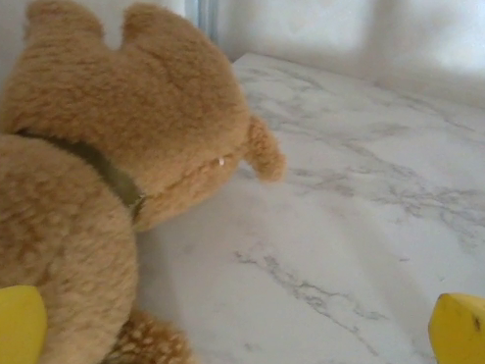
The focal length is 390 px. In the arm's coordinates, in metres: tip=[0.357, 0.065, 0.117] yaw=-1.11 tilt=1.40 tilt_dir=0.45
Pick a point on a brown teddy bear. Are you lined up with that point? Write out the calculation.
Brown teddy bear: pixel (70, 182)
Going straight down, the gripper lands: below the image
Error right in the image ~ -0.070 m
Error up in the image ~ 0.068 m
Image right, in the arm's axes = (cos(yaw), sin(yaw)) = (cos(-1.11), sin(-1.11)) = (0.445, -0.896)
Image up, in the arm's axes = (-sin(yaw), cos(yaw)) = (0.896, 0.445)
Move = error right * image right + error up * image up = -0.070 * (0.445, -0.896) + 0.068 * (0.896, 0.445) = (0.030, 0.093) m
Target = tip + move = (0.357, 0.065) + (0.030, 0.093) = (0.387, 0.158) m
Distance to move = sqrt(0.030**2 + 0.093**2) = 0.098 m
Lined up (within 0.02 m)? 0.098 >= 0.02, so no
